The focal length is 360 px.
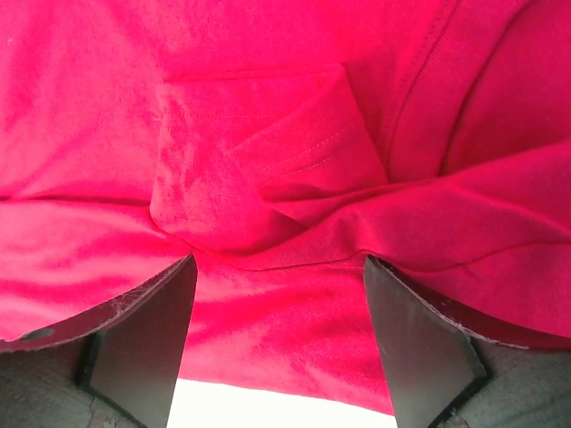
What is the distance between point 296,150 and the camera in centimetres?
14.2

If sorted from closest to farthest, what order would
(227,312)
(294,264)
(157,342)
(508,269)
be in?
(157,342) < (508,269) < (294,264) < (227,312)

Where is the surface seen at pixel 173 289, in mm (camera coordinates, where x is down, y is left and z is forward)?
(25, 37, 118)

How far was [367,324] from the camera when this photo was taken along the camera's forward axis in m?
0.154

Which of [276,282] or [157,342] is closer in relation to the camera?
[157,342]

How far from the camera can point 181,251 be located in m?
0.178

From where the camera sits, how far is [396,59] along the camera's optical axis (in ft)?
0.422

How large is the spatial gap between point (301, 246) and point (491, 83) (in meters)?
0.091

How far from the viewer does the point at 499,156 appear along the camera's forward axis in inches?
4.92

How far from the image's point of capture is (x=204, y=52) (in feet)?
0.508

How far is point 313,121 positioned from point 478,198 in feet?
0.214

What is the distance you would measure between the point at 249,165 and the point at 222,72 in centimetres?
4.3

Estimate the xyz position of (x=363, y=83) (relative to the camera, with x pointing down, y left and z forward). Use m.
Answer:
(-0.050, -0.030, 0.136)

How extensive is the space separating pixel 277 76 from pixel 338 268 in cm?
8.5

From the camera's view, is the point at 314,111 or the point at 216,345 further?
the point at 216,345

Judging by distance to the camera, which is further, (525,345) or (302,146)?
(302,146)

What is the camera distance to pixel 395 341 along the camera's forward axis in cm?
11.1

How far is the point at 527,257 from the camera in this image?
0.408 ft

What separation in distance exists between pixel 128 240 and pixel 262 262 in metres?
0.080

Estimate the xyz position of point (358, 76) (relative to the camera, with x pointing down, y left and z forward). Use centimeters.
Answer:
(-5.3, -2.8, 13.6)

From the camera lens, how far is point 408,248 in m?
0.131

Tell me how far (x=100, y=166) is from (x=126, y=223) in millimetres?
34

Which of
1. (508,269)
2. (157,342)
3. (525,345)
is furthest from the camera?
(508,269)
